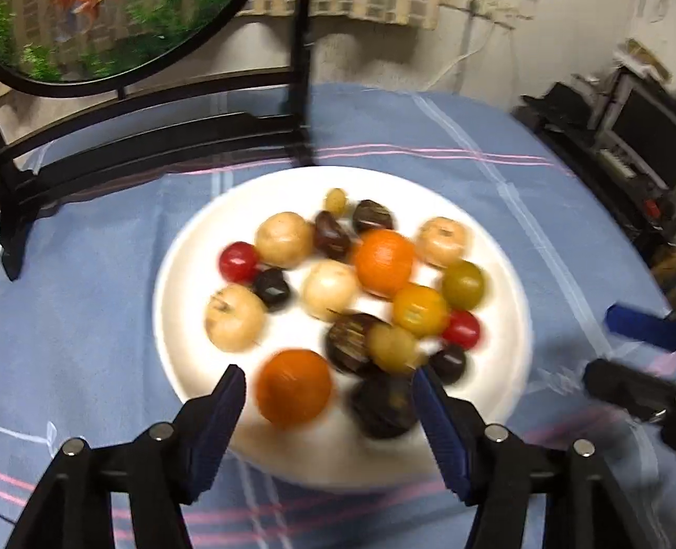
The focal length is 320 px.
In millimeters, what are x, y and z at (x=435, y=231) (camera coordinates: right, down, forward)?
(77, -34, 245)

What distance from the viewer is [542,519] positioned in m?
0.140

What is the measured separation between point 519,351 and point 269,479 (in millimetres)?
177

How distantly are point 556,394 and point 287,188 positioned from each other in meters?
0.283

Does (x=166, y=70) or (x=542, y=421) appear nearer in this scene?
(x=542, y=421)

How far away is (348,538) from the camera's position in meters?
0.137

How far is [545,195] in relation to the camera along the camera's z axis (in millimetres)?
345

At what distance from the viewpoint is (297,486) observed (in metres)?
0.154

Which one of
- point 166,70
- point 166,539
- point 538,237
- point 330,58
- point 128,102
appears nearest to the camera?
point 166,539

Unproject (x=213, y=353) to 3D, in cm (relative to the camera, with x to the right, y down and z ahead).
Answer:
(-7.9, 4.9, 18.8)

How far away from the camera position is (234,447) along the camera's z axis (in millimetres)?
134

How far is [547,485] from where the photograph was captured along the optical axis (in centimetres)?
5.7

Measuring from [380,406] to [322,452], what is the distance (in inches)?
1.62

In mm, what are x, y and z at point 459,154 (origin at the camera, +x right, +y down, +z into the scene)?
(153, -151, 364)

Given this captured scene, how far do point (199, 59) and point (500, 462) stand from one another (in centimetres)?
100.5

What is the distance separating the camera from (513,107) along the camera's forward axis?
1.057 meters

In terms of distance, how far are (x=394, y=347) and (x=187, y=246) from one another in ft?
0.517

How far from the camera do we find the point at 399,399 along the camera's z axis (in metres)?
0.164

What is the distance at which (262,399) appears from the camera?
15.2 cm

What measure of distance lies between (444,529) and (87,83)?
1.427ft

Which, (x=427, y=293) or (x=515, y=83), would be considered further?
(x=515, y=83)

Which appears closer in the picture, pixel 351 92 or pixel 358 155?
pixel 358 155

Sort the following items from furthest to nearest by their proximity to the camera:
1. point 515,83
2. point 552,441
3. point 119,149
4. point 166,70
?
point 515,83, point 166,70, point 119,149, point 552,441
